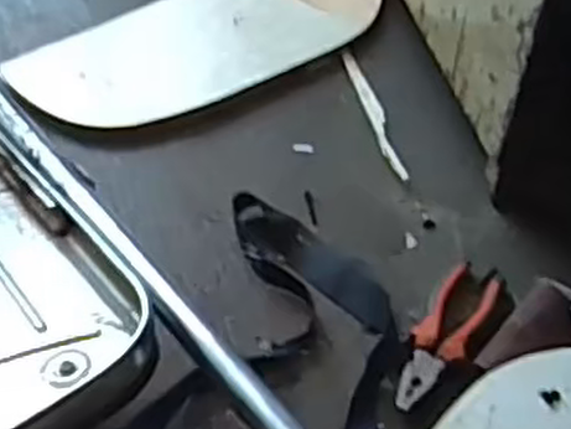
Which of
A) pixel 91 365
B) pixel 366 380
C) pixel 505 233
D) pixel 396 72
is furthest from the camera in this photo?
pixel 396 72

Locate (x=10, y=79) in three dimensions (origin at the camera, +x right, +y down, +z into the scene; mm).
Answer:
(-273, -134, 921)

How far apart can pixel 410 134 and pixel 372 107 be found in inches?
2.02

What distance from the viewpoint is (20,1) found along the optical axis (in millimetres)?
1004

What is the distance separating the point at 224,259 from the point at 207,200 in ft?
0.230

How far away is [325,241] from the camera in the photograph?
0.850 m

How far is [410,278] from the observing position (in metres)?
0.821

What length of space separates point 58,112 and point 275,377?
0.351 meters

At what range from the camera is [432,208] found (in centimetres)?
87.7

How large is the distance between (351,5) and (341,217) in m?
0.267

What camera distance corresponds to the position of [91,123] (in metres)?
0.901

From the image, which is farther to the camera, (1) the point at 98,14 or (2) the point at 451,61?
(1) the point at 98,14

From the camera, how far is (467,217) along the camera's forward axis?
872 millimetres

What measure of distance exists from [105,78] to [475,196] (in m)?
0.381

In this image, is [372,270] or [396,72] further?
[396,72]

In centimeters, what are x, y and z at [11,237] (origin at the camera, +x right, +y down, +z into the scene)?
(-18.7, 1.6, 63.1)

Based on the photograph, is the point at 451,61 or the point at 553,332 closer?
the point at 553,332

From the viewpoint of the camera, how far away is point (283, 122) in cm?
92.5

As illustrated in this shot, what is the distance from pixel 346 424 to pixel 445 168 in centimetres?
29.1

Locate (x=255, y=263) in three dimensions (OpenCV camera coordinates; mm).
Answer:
(-26, 43, 817)

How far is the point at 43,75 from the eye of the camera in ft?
3.047

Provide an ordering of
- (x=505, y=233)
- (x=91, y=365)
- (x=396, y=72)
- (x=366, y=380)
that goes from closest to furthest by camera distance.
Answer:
(x=91, y=365)
(x=366, y=380)
(x=505, y=233)
(x=396, y=72)

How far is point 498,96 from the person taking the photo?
31.79 inches
